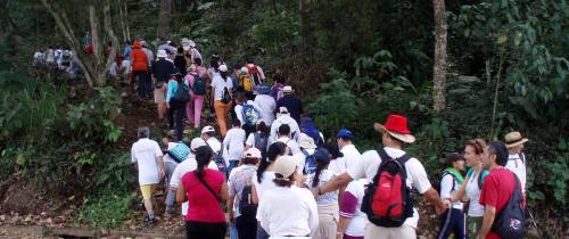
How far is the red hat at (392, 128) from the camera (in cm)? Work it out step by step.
Opposite edges: (374, 123), (415, 140)
Physical span ~ 38.7 cm
Span in the image = sqrt((415 - 374)**2 + (140 - 123)**2) = 44 px
Focal length ~ 720 px
Depth = focal length * physical span / span in the image = 720 * 38.7 / 44 = 633.3 cm
